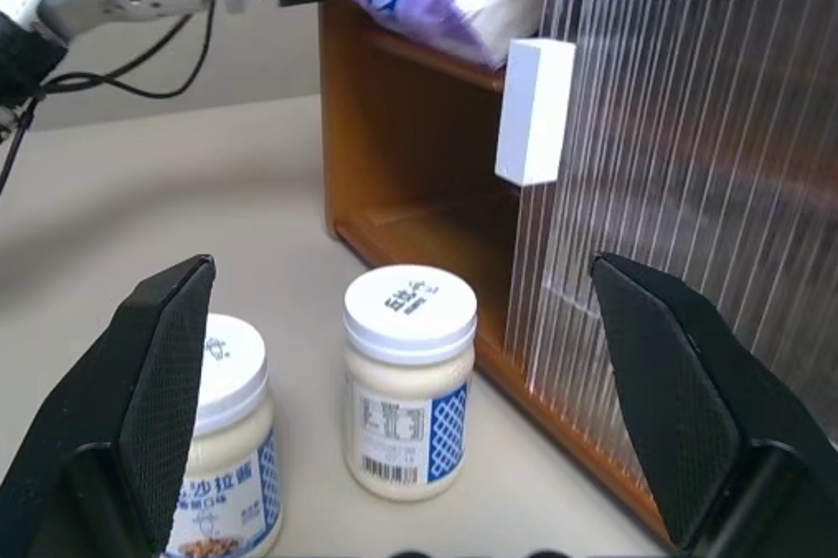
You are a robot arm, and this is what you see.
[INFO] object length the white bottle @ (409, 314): 4 inches
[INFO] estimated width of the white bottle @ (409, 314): 2 inches
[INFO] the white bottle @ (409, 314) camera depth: 9 inches
